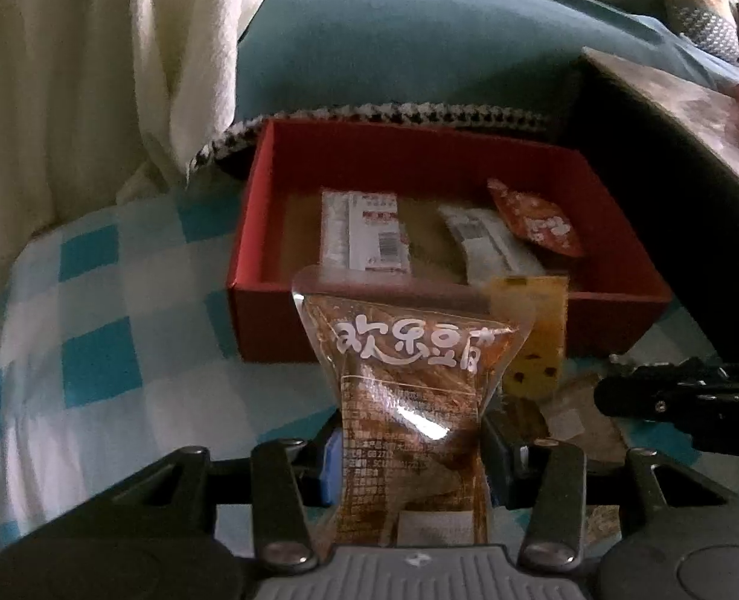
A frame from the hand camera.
What depth would a depth sensor at the camera report for the spot at <374, 126>?
A: 35cm B: 71cm C: 17cm D: 145cm
Answer:
A: 35cm
What's the z-distance of the spot at <203, 253> from the camera?
A: 32cm B: 9cm C: 5cm D: 17cm
Answer:
A: 32cm
What is the depth value of the spot at <406, 483>?
A: 13cm B: 25cm
Answer:
A: 13cm
what is distance of the spot at <86, 472> to the camera
A: 3cm B: 6cm C: 11cm D: 21cm
Answer:
D: 21cm
I want the one farther from the camera, the spot at <579, 325> or the spot at <311, 98>.
A: the spot at <579, 325> B: the spot at <311, 98>
Answer:
B: the spot at <311, 98>
how far away is the spot at <57, 419> from the camera in this shot
A: 44cm B: 22cm
Answer:
B: 22cm
